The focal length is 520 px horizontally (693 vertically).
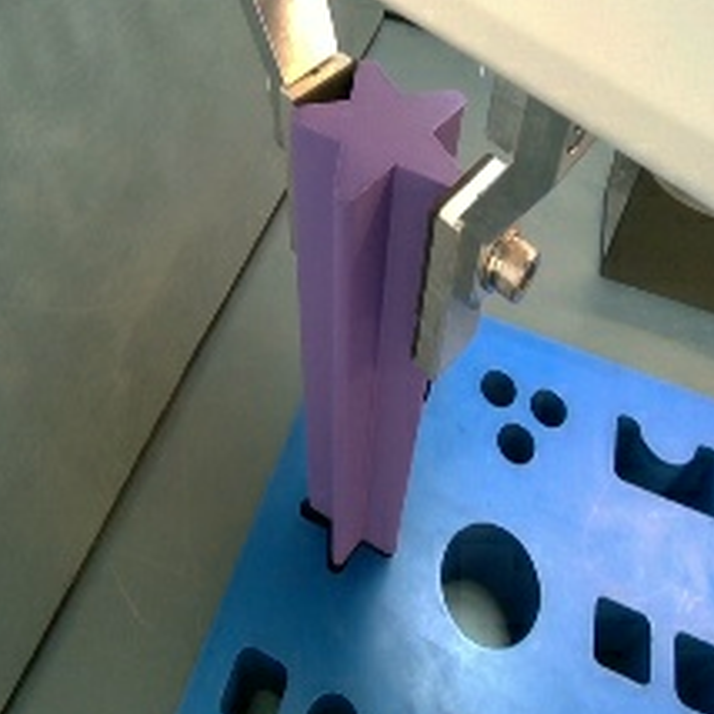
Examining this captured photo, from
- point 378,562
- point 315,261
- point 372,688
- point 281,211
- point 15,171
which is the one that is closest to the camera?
point 315,261

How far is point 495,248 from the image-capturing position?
116mm

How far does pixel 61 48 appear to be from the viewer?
0.30 metres

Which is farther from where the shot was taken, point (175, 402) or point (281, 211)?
point (281, 211)

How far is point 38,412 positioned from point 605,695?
0.28m

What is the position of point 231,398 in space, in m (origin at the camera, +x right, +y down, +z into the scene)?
(-0.081, 0.020, 0.336)

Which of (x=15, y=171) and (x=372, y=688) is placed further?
(x=15, y=171)

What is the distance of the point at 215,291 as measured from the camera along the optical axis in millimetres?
368

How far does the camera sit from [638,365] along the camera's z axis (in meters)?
0.36

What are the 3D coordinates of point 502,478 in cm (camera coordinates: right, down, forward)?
(7.1, 4.5, 25.6)

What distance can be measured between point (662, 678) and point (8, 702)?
0.30m

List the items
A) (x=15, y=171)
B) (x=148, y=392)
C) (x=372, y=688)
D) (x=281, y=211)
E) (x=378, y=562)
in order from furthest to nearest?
(x=281, y=211) → (x=148, y=392) → (x=15, y=171) → (x=378, y=562) → (x=372, y=688)

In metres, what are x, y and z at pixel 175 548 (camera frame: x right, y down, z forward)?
(-0.101, 0.080, 0.285)

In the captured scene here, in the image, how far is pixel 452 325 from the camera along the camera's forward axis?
5.06 inches

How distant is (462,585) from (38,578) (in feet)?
0.71

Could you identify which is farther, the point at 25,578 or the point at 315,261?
the point at 25,578

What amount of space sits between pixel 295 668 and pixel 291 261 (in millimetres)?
244

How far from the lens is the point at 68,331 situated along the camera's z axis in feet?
0.92

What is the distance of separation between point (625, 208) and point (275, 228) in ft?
0.84

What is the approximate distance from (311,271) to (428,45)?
485 mm

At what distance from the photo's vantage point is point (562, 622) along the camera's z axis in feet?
0.73

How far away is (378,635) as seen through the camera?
21.7 centimetres

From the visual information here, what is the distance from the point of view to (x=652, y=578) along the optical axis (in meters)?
0.23
